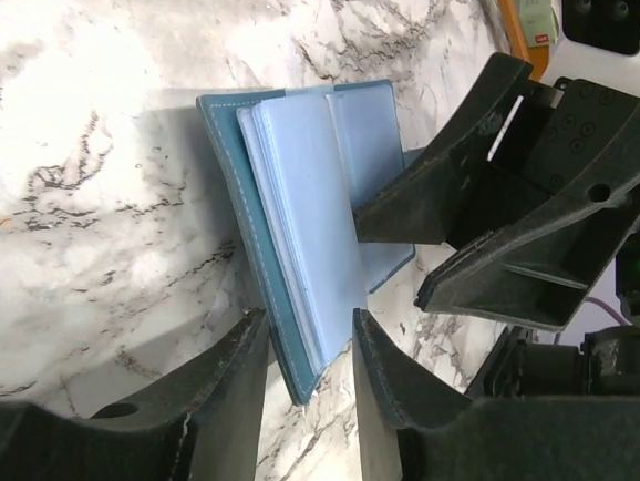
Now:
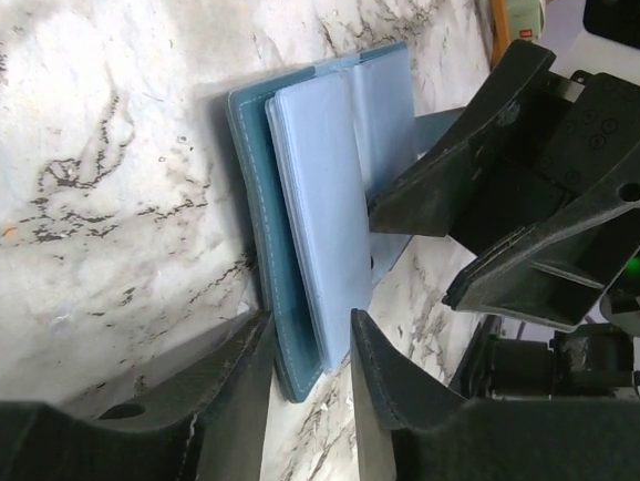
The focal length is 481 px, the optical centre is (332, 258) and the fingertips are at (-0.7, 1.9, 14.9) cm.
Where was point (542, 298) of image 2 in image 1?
[528, 300]
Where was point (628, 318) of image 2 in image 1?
out of view
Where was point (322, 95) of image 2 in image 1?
[304, 111]
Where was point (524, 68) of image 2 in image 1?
[501, 79]
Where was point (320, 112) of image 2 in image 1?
[302, 125]
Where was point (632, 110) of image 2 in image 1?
[607, 113]
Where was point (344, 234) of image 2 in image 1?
[332, 238]
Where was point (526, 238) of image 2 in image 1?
[492, 242]
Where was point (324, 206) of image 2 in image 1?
[309, 211]
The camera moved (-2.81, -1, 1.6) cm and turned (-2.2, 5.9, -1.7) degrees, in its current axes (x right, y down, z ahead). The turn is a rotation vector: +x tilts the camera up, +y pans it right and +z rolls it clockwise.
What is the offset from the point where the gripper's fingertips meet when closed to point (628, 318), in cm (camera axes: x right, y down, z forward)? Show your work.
In image 1: out of view, so can't triangulate
Estimated depth: about 31.0 cm
Right of the camera: about 19.3 cm
Down from the camera: about 3.9 cm
From the fingertips = (right, down, depth) - fingertips = (19.3, 3.9, 31.0) - (-0.7, 1.9, 14.9) = (20.0, 2.0, 16.1) cm
Between the fingers? no
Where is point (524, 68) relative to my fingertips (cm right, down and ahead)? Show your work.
In image 1: (501, 79)
Lens distortion: small
With the camera's turn undone = (501, 79) rotated by (2.2, -5.9, 1.7) degrees = (455, 68)
Shift in x = 455 - 524 = -69 px
Pixels from centre = 455 - 332 = 123 px
Depth = (focal length * move right - pixels from centre * move ahead) / shift = (481 * (-2.81) - 123 * 1.6) / (-69) = (-1351.61 - 196.8) / (-69) = -1548.41 / (-69) = 22.4 cm
Right of the camera: about 9.1 cm
Down from the camera: about -9.0 cm
From the fingertips = (right, down, depth) - fingertips = (9.1, -9.0, 22.4) - (-0.7, 1.9, 14.9) = (9.8, -10.9, 7.5) cm
Between the fingers? no
